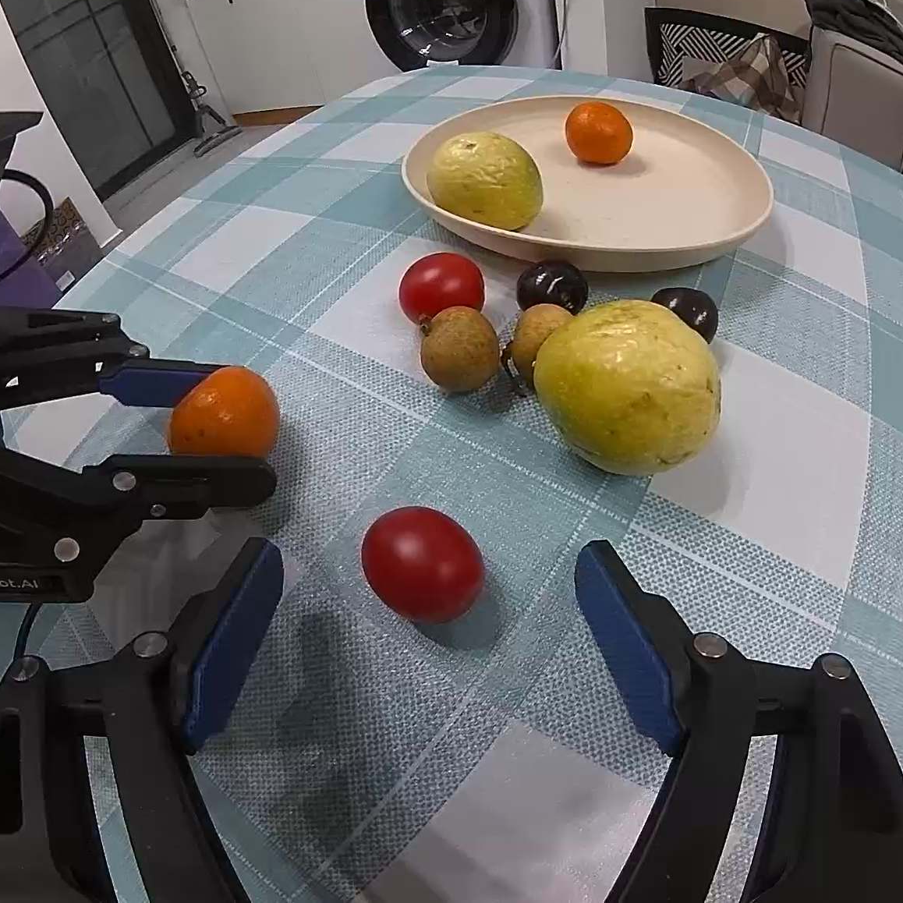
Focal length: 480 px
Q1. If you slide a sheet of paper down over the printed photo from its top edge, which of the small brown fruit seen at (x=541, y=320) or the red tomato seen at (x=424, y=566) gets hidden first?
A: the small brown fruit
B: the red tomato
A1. A

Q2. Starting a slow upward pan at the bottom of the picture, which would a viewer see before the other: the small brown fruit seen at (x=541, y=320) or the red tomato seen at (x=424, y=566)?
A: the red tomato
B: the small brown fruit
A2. A

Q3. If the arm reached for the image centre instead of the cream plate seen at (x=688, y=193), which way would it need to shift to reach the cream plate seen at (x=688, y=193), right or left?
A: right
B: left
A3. A

